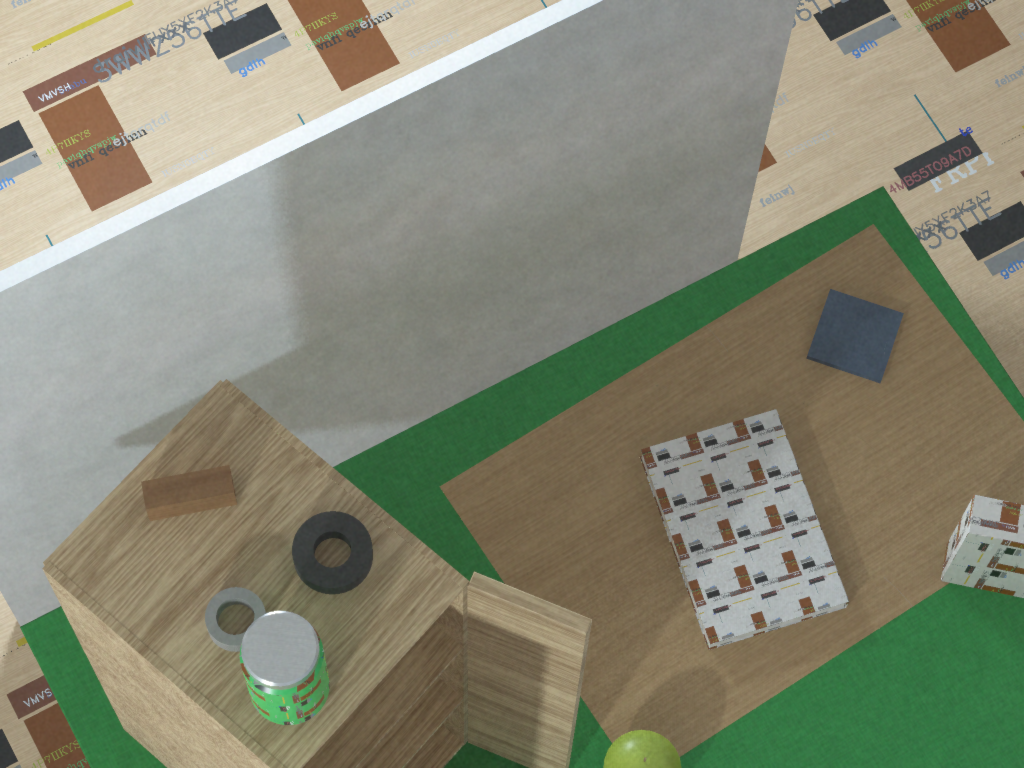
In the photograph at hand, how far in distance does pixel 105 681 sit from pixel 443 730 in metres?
0.394

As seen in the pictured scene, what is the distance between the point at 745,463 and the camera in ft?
9.406

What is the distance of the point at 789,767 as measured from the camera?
9.093ft

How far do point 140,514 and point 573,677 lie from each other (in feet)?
1.368

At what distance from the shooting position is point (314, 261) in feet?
9.696

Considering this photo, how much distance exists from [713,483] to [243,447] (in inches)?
28.76

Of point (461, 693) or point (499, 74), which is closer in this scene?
point (461, 693)

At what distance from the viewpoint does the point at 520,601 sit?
223.9cm

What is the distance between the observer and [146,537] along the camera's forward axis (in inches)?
88.73

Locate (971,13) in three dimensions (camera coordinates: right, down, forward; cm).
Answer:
(67.4, -54.3, 388.0)

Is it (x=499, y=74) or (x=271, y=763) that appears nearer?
(x=271, y=763)

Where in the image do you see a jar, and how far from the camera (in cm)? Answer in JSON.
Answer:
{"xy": [284, 668], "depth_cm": 208.6}

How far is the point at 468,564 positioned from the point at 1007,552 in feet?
1.872

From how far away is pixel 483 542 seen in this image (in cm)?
285.5

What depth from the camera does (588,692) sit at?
2.797m

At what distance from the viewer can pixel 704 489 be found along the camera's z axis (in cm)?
285.5

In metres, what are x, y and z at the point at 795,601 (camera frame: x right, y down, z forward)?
(0.301, 0.231, 2.812)
